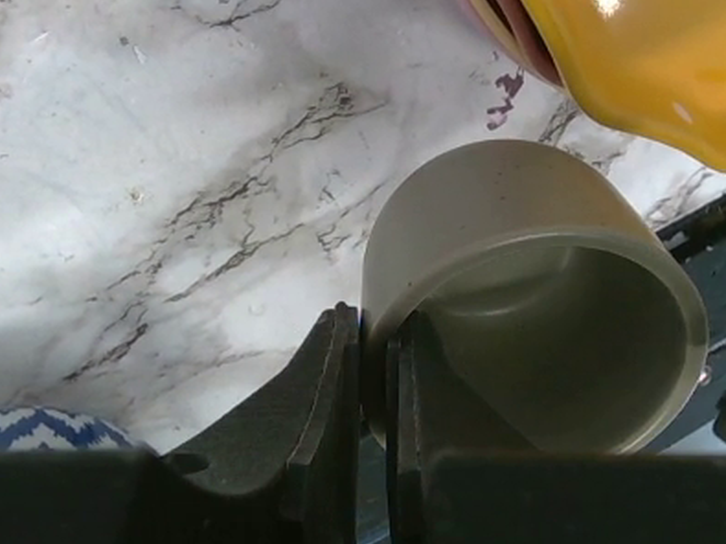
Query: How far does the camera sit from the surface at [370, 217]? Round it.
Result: 24 cm
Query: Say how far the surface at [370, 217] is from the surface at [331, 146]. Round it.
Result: 3 cm
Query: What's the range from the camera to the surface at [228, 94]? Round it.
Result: 20 cm
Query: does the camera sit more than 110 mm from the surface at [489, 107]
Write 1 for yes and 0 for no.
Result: 1
